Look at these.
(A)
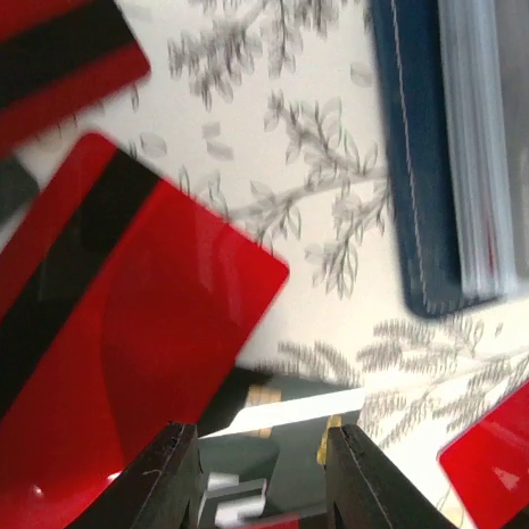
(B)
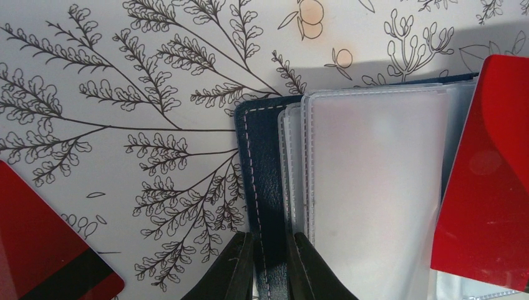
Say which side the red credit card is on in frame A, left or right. Left
